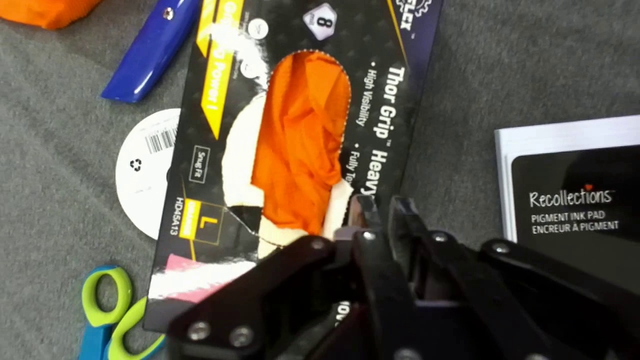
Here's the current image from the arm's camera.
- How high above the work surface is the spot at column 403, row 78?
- Its height is 3.3 inches.
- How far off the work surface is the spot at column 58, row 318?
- Its height is 0.0 inches.
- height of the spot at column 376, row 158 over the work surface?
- Its height is 3.3 inches.
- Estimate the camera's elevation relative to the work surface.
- The camera is at 10.6 inches.
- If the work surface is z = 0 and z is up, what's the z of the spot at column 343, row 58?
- Its height is 3.5 inches.
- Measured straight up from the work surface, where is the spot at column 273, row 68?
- Its height is 3.6 inches.
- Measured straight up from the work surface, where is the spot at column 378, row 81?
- It's 3.3 inches up.
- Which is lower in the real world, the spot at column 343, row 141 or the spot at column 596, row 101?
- It's the spot at column 596, row 101.
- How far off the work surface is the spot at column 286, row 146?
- Its height is 3.6 inches.
